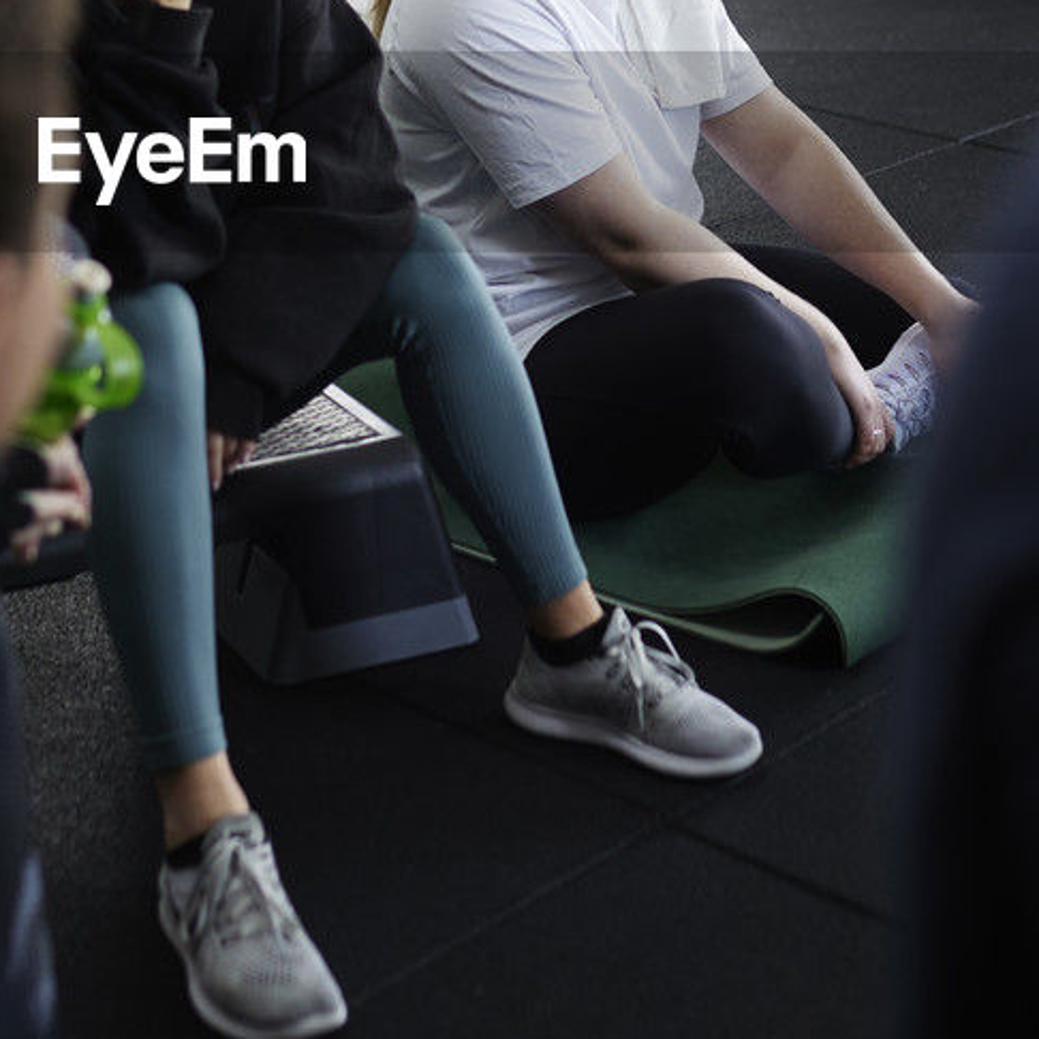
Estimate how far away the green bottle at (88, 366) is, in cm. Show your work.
Edges: (100, 267), (40, 449)
Actual size ≈ 13.3 cm
Size in pixels = √((100 - 40)² + (449 - 267)²) = 192 px
Focal length ≈ 2580 px
Depth = focal length × actual size / size in pixels = 2580 × 13.3 / 192 = 178.7 cm
